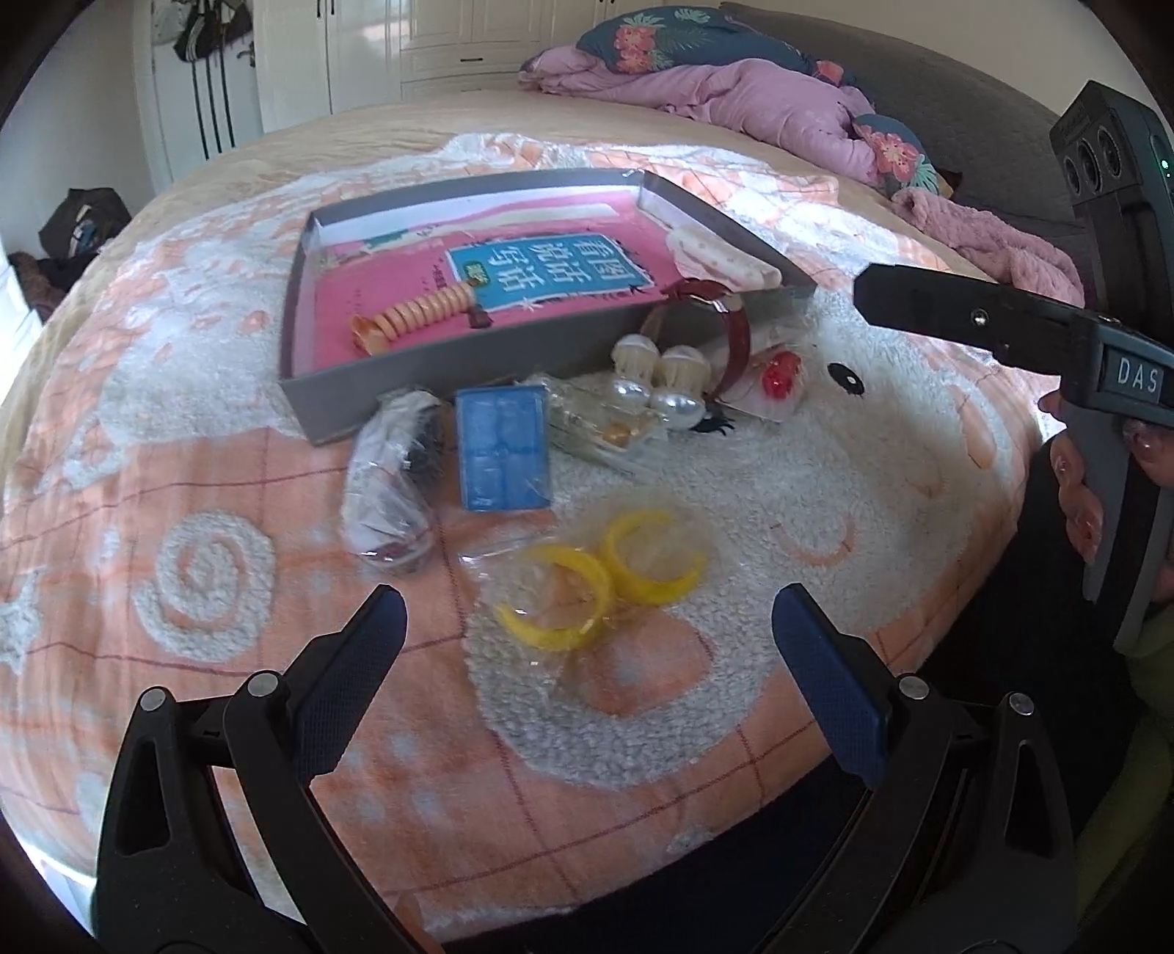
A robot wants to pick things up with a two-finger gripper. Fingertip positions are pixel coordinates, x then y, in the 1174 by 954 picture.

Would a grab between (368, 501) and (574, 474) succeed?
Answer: No

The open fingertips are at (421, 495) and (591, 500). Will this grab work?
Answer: No

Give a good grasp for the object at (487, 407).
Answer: [[432, 476], [578, 467]]

